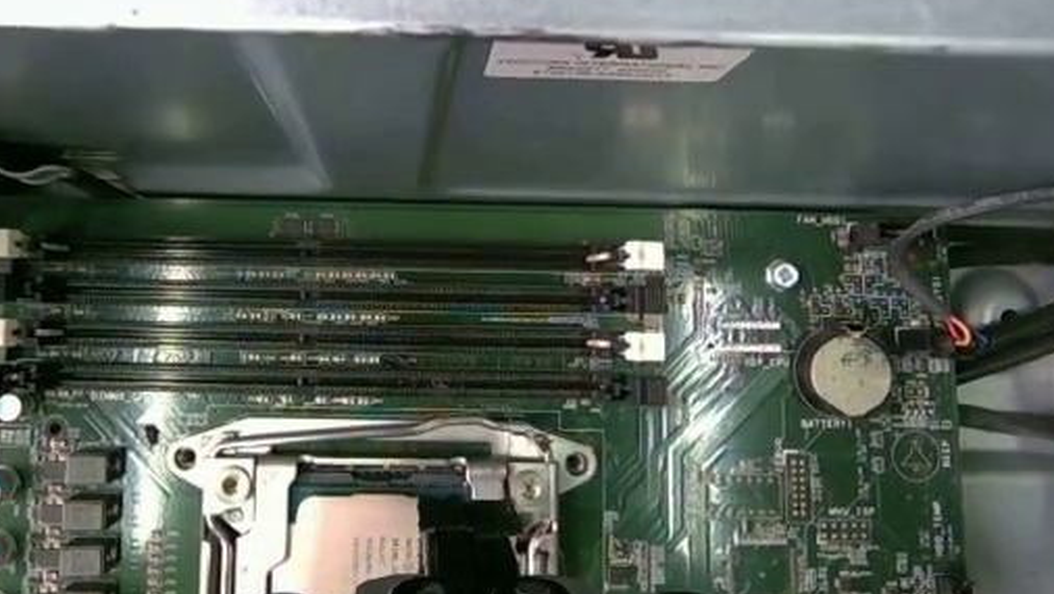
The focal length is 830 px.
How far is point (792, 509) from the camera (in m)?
0.20
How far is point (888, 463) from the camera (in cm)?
20.1
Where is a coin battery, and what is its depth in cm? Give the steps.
Position in the image: (844, 372)
Edge pixels: (798, 347), (889, 393)
Span in the image = √((889 − 798)² + (393 − 347)²) = 102 px
Real span ≈ 2.3 cm
Distance = focal length × real span / span in the image = 830 × 2.3 / 102 = 18.7 cm
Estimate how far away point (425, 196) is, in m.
0.20
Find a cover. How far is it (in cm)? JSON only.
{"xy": [265, 495], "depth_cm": 19.1}
